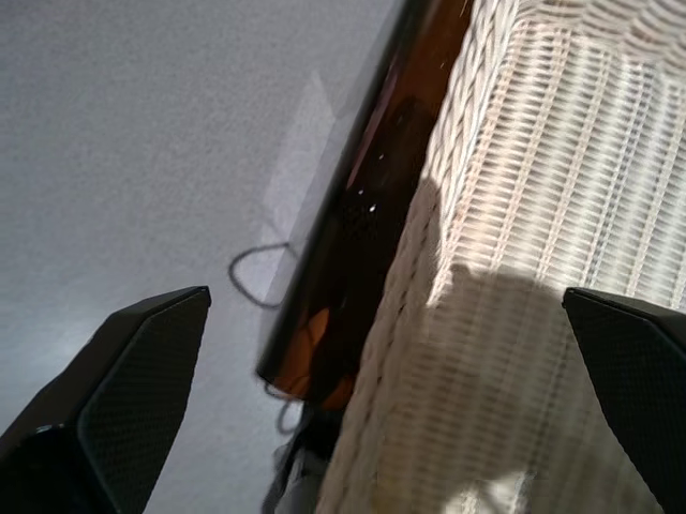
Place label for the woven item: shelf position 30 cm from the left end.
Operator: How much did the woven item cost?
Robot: Can't tell from the photo.
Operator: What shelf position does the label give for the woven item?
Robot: 30 cm from the left end
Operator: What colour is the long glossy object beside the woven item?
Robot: The long glossy object is dark brown.
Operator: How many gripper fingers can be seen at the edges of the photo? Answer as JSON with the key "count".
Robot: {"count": 2}
Operator: Is the spot at <577, 429> more distant from the camera than 0.4 meters?
Robot: Nope.
Operator: what is distance of the spot at <477, 466> to the camera
I need it in metres.
Robot: Approx. 0.200 meters.
Operator: which of the dark brown board at <364, 213> and the spot at <247, 165> does the camera see from farther away
Robot: The spot at <247, 165>.
Operator: what depth is the spot at <637, 326> at
I need it in metres.
Robot: Approx. 0.079 meters.
